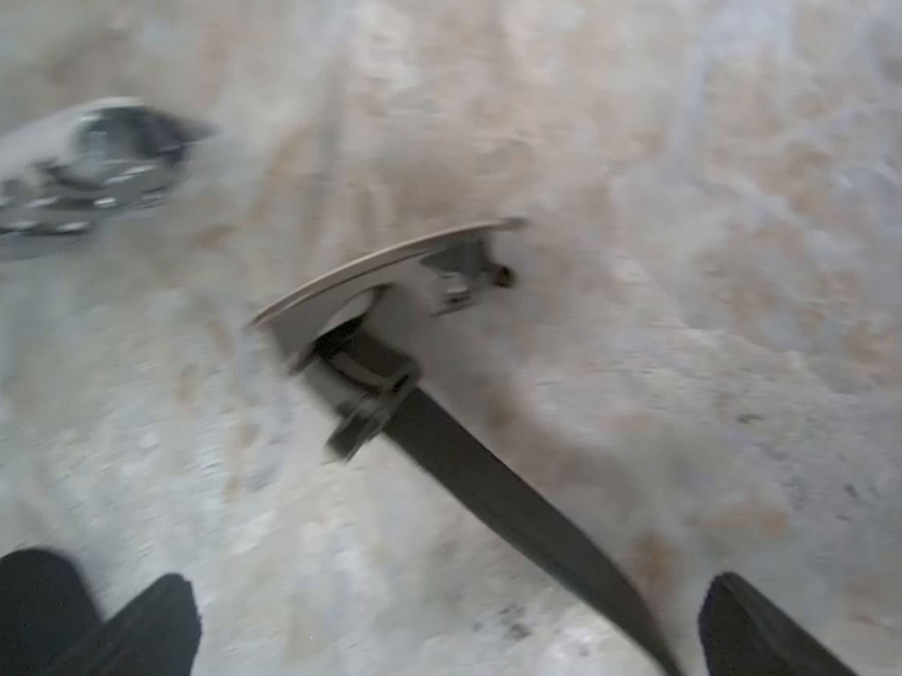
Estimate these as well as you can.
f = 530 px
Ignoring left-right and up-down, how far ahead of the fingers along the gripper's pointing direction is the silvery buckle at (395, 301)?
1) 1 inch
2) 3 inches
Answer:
2) 3 inches
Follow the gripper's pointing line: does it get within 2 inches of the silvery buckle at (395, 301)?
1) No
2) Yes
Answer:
2) Yes
